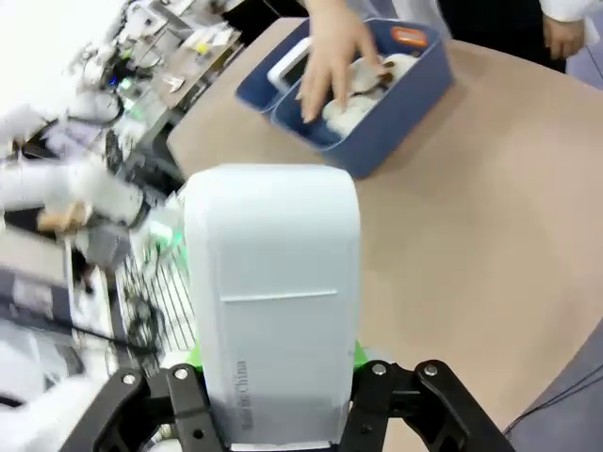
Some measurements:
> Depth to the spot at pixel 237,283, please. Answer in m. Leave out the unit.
0.084
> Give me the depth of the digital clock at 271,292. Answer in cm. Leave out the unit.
8.7
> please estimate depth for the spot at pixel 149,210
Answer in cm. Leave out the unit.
102.2
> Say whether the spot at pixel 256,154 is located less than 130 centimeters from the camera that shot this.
Yes
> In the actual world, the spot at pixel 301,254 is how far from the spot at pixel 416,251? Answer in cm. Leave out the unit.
36.4
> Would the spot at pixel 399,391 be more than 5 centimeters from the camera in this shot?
Yes
